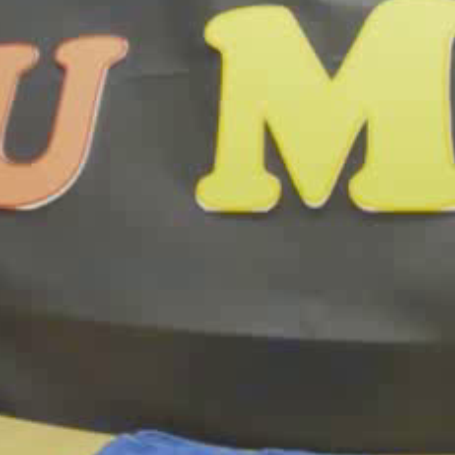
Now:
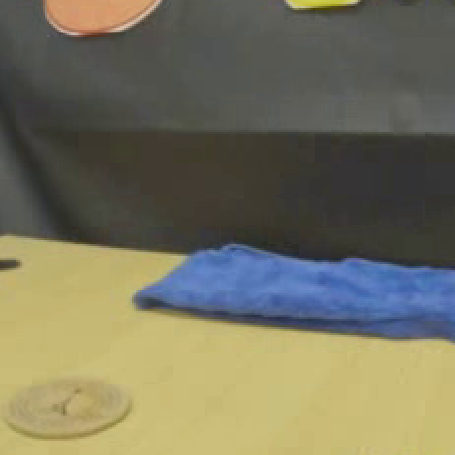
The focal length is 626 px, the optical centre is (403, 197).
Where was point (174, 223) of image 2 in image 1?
[82, 397]
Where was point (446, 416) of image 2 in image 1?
out of view
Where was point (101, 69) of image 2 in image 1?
[8, 245]
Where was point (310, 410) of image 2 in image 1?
out of view
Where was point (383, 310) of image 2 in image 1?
out of view
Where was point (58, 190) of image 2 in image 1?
out of view
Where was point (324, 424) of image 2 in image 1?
out of view
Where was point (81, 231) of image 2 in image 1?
out of view
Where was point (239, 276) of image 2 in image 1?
out of view
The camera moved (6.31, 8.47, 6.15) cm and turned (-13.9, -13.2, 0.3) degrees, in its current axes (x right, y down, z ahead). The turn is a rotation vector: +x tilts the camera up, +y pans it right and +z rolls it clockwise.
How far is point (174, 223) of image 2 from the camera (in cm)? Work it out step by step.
Match in image 1: (82, 397)
Lens distortion: too large to triangulate
Depth by eye ≈ 83.4 cm
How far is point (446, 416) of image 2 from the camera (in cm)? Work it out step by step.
Match in image 1: out of view, so can't triangulate
Depth by eye ≈ 40.2 cm
